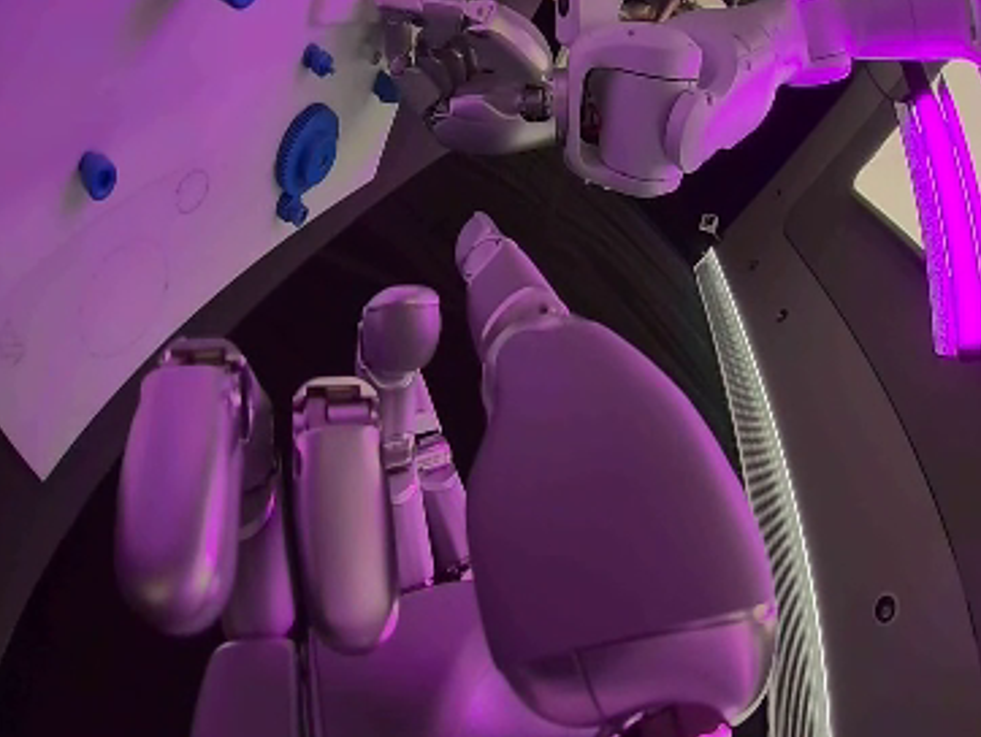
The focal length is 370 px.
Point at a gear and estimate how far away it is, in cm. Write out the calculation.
Pixel: (310, 142)
Opposite edges: (300, 192), (314, 107)
Size in pixels = sqrt((314 - 300)**2 + (192 - 107)**2) = 86 px
Real size ~ 5.4 cm
Depth = focal length * real size / size in pixels = 370 * 5.4 / 86 = 23.2 cm
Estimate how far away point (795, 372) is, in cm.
145.1
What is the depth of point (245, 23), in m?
0.12
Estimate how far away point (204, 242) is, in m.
0.19
